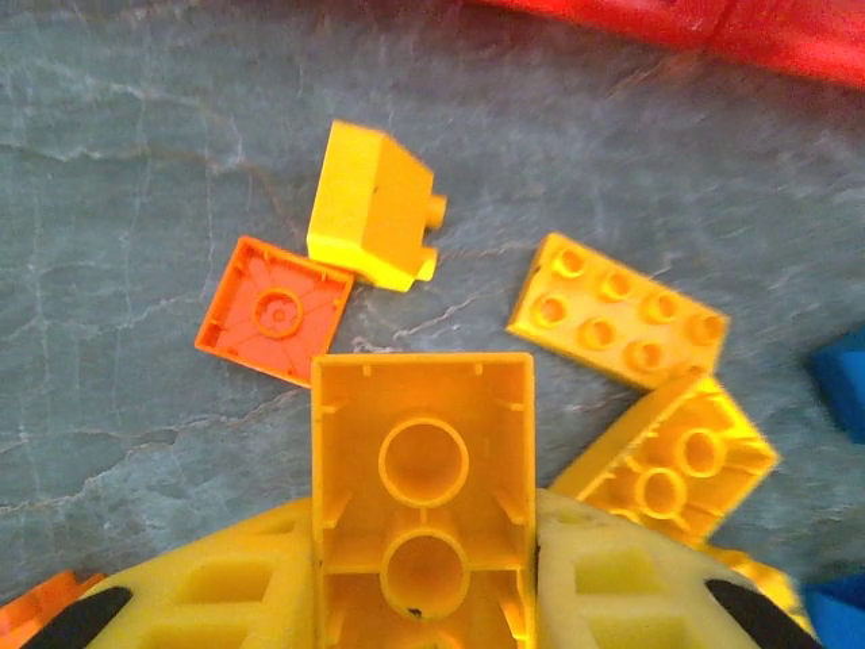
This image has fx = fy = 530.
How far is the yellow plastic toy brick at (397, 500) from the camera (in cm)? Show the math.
Real size ~ 3.1 cm
Endpoints: (314, 500), (533, 500)
Size in the image = 533 - 314 = 219 px
Distance = focal length * real size / size in the image = 530 * 3.1 / 219 = 7.5 cm
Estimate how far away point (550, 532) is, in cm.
7.7
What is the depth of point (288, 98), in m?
0.162
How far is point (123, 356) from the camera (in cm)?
14.3
